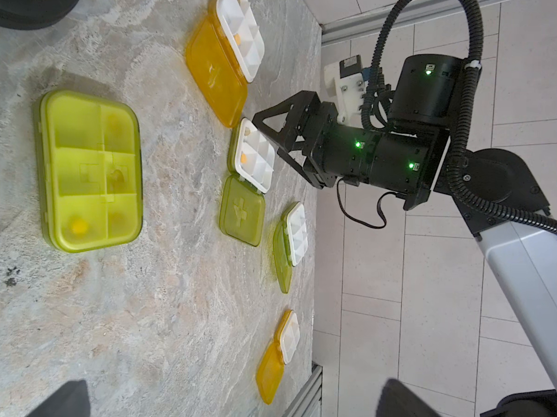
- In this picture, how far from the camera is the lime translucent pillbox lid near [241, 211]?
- approx. 37.9 cm
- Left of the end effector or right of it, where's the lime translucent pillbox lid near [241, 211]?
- right
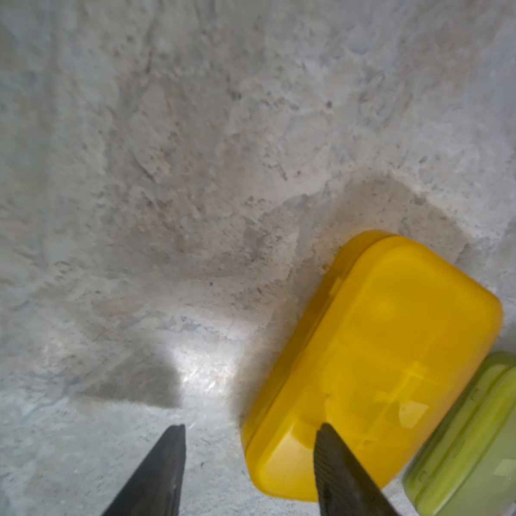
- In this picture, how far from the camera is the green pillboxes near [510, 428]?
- approx. 13.4 cm
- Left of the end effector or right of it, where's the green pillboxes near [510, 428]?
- right
